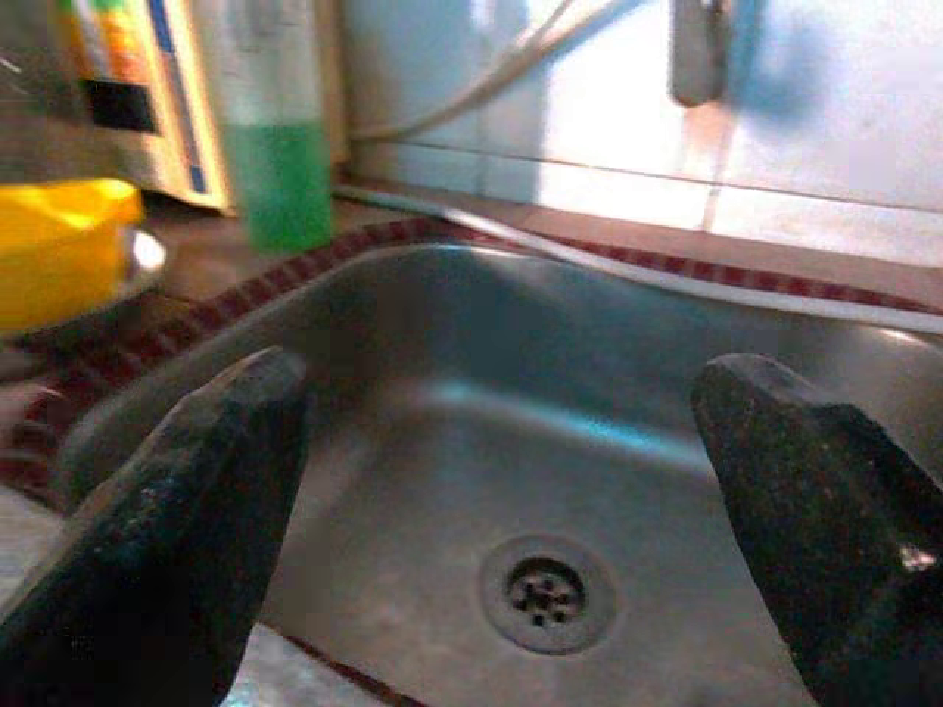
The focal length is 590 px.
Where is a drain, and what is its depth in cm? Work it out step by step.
Location: (548, 600)
Edges: (482, 595), (613, 595)
Span in pixels = 613 - 482 = 131 px
True span ≈ 7.9 cm
Distance = focal length × true span / span in pixels = 590 × 7.9 / 131 = 35.6 cm
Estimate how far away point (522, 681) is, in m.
0.312
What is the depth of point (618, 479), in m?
0.431
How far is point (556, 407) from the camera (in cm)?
46.6
